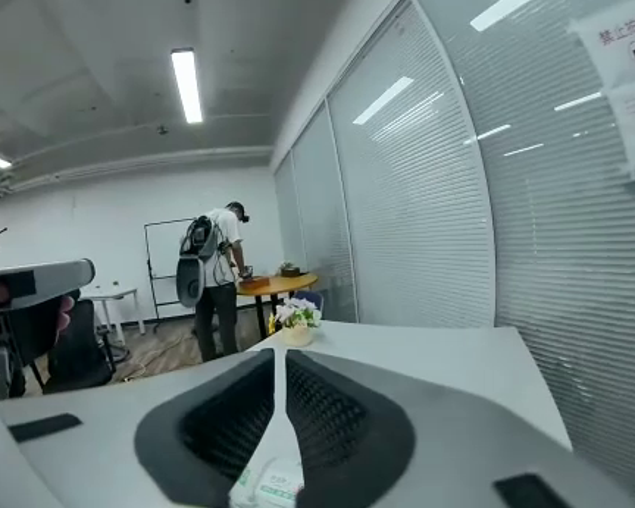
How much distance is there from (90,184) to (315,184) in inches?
173.29

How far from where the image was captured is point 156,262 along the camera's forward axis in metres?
3.178

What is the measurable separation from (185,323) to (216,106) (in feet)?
12.701

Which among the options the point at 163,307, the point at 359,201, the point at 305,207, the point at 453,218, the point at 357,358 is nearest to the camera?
the point at 357,358

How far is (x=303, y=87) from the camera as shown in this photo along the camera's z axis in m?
2.098

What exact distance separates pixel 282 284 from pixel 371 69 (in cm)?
207.0

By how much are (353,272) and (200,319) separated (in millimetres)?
1556

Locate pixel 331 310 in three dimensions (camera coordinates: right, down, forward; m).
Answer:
(0.161, 0.626, 2.453)

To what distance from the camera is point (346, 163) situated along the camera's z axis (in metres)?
1.725

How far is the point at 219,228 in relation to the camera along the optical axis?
1.878 meters

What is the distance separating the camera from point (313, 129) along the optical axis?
212.0 cm

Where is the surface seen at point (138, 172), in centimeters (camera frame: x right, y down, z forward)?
(-329.8, -155.1, 321.7)

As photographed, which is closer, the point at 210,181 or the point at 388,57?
the point at 388,57

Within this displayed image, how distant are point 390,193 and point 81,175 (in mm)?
4841

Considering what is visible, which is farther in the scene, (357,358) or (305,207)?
(305,207)

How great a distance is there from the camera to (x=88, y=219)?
2888 millimetres

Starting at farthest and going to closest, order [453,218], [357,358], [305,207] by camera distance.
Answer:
[305,207] → [453,218] → [357,358]

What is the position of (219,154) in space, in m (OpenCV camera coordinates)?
(-1.603, -1.682, 3.307)

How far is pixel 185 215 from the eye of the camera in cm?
353.1

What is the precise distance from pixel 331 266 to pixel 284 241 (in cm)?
182.7

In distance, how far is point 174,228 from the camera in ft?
10.808

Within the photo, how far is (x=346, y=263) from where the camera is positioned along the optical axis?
6.576ft

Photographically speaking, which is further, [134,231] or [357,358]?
[134,231]
